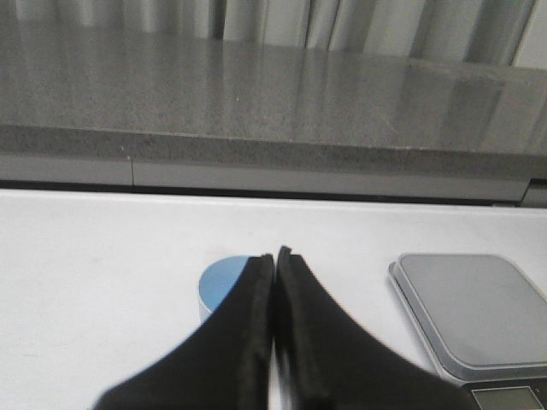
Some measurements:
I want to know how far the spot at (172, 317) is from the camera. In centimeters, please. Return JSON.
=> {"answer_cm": 40.5}
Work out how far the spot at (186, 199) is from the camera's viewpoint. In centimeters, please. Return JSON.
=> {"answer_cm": 58.5}
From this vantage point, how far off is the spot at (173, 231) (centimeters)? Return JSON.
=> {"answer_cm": 51.8}
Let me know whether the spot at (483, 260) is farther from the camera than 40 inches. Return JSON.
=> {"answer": false}
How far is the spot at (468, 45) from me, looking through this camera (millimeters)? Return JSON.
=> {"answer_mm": 1164}
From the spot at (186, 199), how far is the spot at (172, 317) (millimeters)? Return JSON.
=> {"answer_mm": 210}
